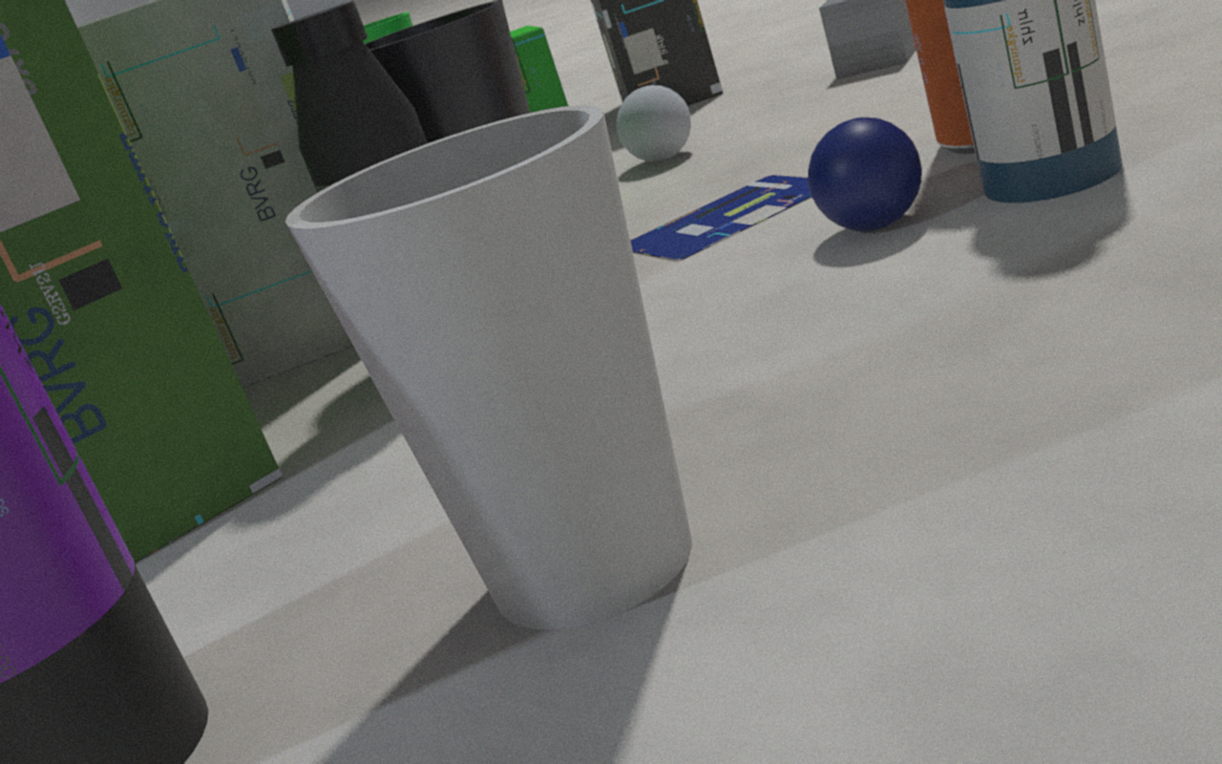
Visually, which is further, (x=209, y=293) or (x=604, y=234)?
(x=209, y=293)

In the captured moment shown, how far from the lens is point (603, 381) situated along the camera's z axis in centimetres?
26.0

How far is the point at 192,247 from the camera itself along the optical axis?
0.513m

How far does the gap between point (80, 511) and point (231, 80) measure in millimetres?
276

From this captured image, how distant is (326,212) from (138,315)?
0.136 metres

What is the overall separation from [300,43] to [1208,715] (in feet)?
1.121

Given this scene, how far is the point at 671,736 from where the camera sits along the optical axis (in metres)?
0.235

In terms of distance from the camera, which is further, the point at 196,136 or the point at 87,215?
the point at 196,136

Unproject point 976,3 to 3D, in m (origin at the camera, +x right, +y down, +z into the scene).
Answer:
(0.121, -0.125, 0.419)

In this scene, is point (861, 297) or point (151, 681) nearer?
point (151, 681)

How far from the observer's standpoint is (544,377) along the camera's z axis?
0.830 ft

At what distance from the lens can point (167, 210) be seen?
19.94 inches

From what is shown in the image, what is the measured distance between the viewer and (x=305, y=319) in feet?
1.743

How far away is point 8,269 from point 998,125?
318 mm

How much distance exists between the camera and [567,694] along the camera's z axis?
10.14 inches

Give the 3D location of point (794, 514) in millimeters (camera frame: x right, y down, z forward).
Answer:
(43, 31, 295)

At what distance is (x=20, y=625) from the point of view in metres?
0.250

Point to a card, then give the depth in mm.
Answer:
(723, 218), 540 mm
